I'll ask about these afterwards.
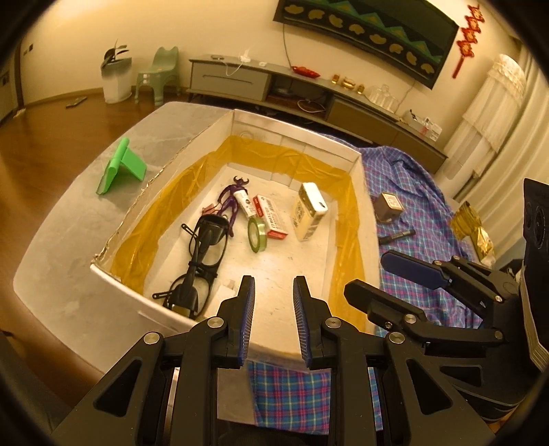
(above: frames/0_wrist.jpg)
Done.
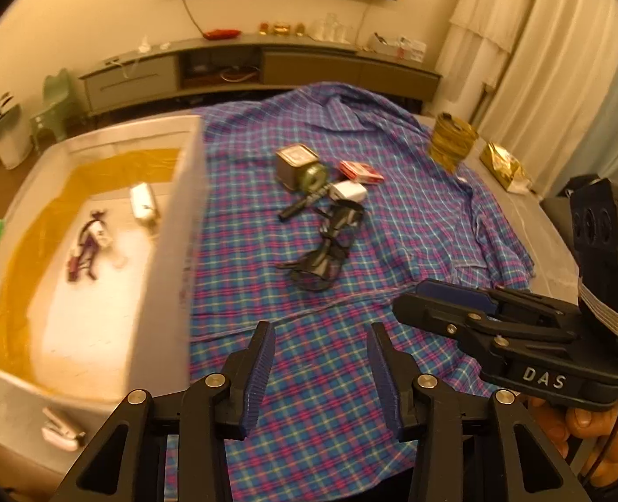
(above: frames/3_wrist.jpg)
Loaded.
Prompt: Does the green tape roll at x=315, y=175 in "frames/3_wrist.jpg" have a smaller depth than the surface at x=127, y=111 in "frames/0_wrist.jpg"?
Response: Yes

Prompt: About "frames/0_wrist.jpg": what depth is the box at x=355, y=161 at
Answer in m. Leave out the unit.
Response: 0.312

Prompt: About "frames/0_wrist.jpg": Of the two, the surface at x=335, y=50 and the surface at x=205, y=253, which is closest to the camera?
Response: surface at x=205, y=253

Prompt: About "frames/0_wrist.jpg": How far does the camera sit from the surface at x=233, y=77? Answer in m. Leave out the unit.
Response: 1.231

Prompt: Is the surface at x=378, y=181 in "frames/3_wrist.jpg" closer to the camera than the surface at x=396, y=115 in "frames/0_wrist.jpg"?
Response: Yes

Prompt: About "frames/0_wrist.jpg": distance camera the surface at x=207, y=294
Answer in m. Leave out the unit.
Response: 0.238

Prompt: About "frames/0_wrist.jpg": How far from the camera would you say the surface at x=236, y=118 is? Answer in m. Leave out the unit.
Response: 0.307

